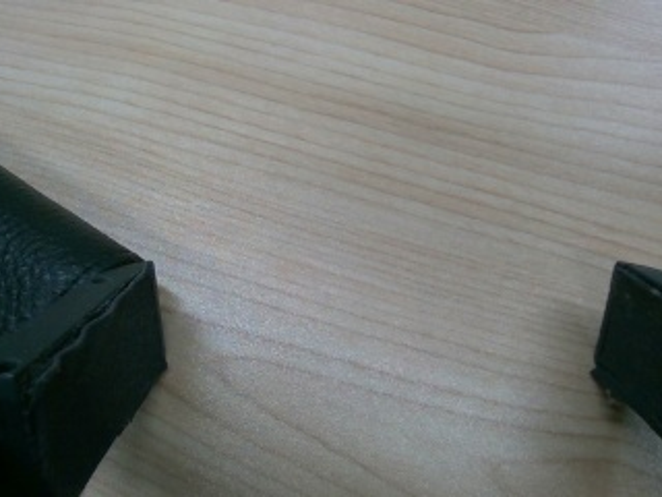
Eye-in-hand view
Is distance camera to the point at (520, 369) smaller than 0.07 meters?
No
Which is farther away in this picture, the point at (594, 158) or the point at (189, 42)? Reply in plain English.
Of the point at (594, 158) and the point at (189, 42), the one sitting further away is the point at (189, 42).
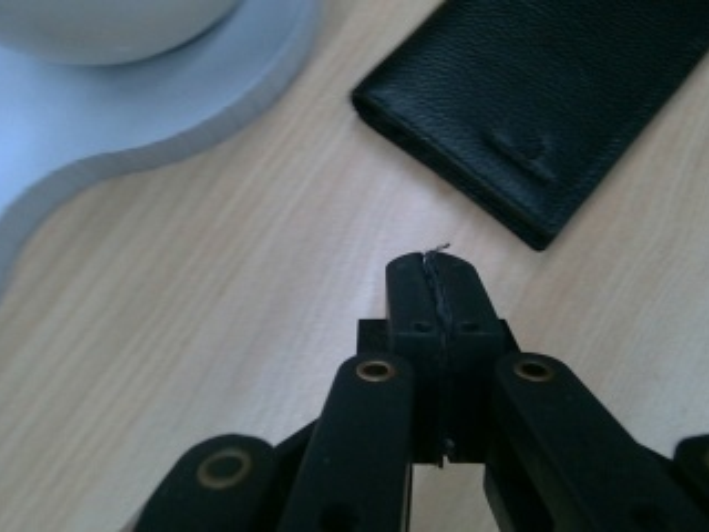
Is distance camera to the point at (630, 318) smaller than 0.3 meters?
Yes
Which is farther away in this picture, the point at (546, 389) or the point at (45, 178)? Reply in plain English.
Of the point at (546, 389) and the point at (45, 178), the one sitting further away is the point at (45, 178).
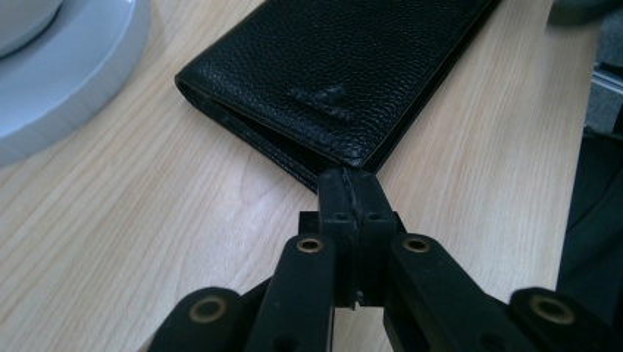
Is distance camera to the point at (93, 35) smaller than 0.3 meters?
Yes
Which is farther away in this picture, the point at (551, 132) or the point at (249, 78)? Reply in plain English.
Of the point at (551, 132) and the point at (249, 78), the one sitting further away is the point at (551, 132).
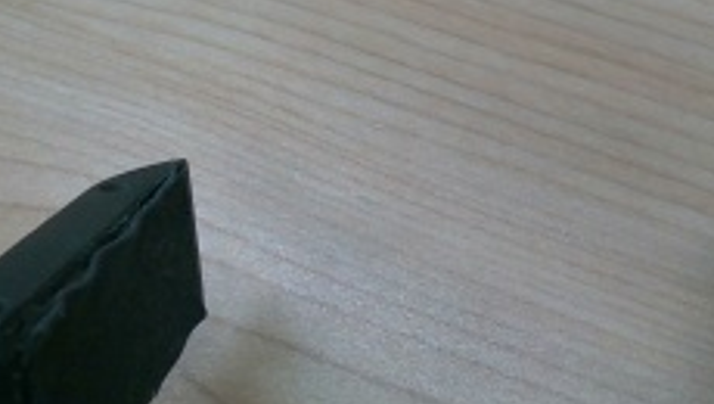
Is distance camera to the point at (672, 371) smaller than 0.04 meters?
No
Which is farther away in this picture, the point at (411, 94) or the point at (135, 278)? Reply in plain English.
Of the point at (411, 94) and the point at (135, 278), the one sitting further away is the point at (411, 94).
